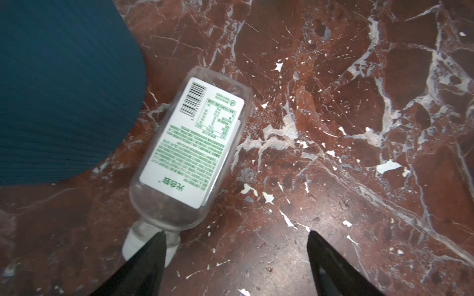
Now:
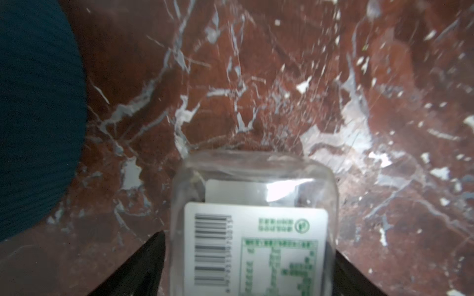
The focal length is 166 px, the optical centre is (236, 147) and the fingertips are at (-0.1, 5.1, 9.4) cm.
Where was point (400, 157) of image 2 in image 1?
[312, 144]
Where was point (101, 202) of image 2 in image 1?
[137, 159]
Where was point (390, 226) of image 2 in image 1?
[310, 181]
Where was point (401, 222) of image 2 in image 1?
[315, 179]
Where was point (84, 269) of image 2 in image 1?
[111, 208]
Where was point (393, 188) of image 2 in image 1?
[309, 159]
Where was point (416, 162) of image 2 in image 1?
[319, 146]
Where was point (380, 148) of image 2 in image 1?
[302, 138]
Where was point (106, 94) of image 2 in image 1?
[156, 97]
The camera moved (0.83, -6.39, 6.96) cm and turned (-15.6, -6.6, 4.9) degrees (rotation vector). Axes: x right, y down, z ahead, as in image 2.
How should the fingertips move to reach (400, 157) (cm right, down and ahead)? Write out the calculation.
Same point in image 1: (312, 144)
Lens distortion: small
With the camera's turn undone = (312, 144) rotated by (15.6, 6.6, -4.9) degrees = (339, 87)
Shift in y = 87 - 157 = -70 px
Pixels from centre = 87 - 147 = -60 px
Depth = (focal length * move down - pixels from centre * move ahead) / shift = (166 * (-6.39) - (-60) * 6.96) / (-70) = (-1060.74 - (-417.6)) / (-70) = -643.14 / (-70) = 9.2 cm
Right of the camera = (x - centre x) * depth / focal length = (400 - 236) * 9.2 / 166 = 9.1 cm
Down from the camera = (y - centre y) * depth / focal length = (157 - 147) * 9.2 / 166 = 0.6 cm
From the fingertips = (right, down, depth) - fingertips = (9.1, 0.6, 9.2) - (-0.1, 5.1, 9.4) = (9.2, -4.5, -0.2) cm
Is that point where the fingertips would close? no
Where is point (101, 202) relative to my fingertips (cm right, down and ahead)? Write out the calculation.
Same point in image 1: (137, 159)
Lens distortion: small
With the camera's turn undone = (137, 159) rotated by (15.6, 6.6, -4.9) degrees = (160, 121)
Shift in y = 121 - 202 = -81 px
Pixels from centre = 121 - 147 = -26 px
Depth = (focal length * move down - pixels from centre * move ahead) / shift = (166 * (-6.39) - (-26) * 6.96) / (-81) = (-1060.74 - (-180.96)) / (-81) = -879.78 / (-81) = 10.9 cm
Right of the camera ≈ -8.9 cm
Down from the camera ≈ 3.4 cm
From the fingertips = (right, down, depth) - fingertips = (-8.9, 3.4, 10.9) - (-0.1, 5.1, 9.4) = (-8.8, -1.7, 1.5) cm
Is that point where the fingertips would close? no
